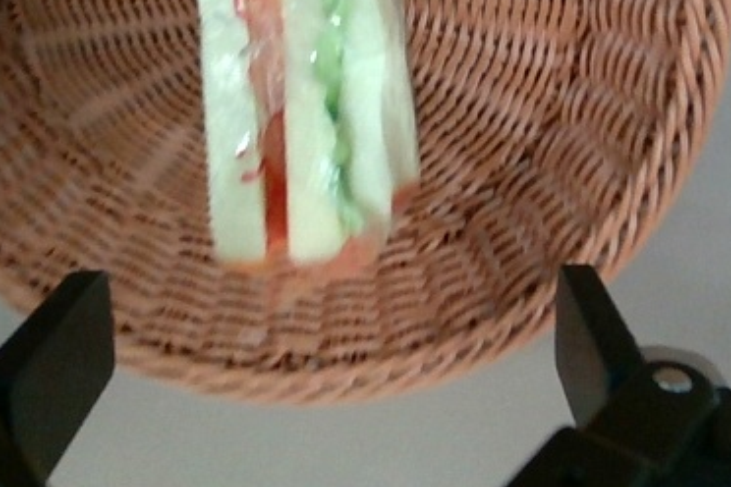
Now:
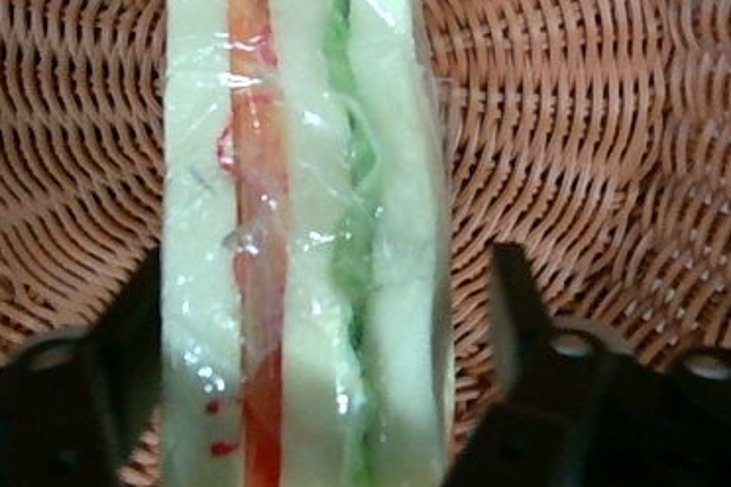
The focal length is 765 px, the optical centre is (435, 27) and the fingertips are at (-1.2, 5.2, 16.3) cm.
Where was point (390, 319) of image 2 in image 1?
[353, 99]
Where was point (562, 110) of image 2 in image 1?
out of view
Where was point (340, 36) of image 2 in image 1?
out of view
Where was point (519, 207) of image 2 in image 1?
[480, 69]
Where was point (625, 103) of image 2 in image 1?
out of view
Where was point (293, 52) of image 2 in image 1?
out of view
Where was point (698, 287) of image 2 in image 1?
[617, 115]
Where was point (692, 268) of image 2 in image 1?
[613, 101]
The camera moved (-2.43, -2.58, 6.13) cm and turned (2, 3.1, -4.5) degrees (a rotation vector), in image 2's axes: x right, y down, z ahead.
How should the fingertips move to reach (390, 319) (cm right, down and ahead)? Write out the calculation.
Match in image 1: (353, 99)
Lens distortion: small
Corrected for the turn = (353, 99) rotated by (-2, -3.1, 4.5) degrees = (304, 118)
Shift in y = 118 - 319 = -201 px
Pixels from centre = 118 - 27 = 91 px
Depth = (focal length × move down - pixels from centre × move ahead) / shift = (765 × (-2.58) - 91 × 6.13) / (-201) = (-1973.7 - 557.83) / (-201) = -2531.53 / (-201) = 12.6 cm
Right of the camera = (x - centre x) × depth / focal length = (390 - 435) × 12.6 / 765 = -0.7 cm
Down from the camera = (y - centre y) × depth / focal length = (319 - 27) × 12.6 / 765 = 4.8 cm
From the fingertips = (right, down, depth) - fingertips = (-0.7, 4.8, 12.6) - (-1.2, 5.2, 16.3) = (0.5, -0.4, -3.7) cm
Would the fingertips close on that exact spot? maybe
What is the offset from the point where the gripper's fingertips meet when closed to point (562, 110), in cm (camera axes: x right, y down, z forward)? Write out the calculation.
Match in image 1: out of view, so can't triangulate
Estimated depth ≈ 21.2 cm
Right of the camera = (x - centre x) × depth / focal length = (562 - 435) × 21.2 / 765 = 3.5 cm
Down from the camera = (y - centre y) × depth / focal length = (110 - 27) × 21.2 / 765 = 2.3 cm
From the fingertips = (right, down, depth) - fingertips = (3.5, 2.3, 21.2) - (-1.2, 5.2, 16.3) = (4.7, -2.9, 4.9) cm
Would the fingertips close on that exact spot? no
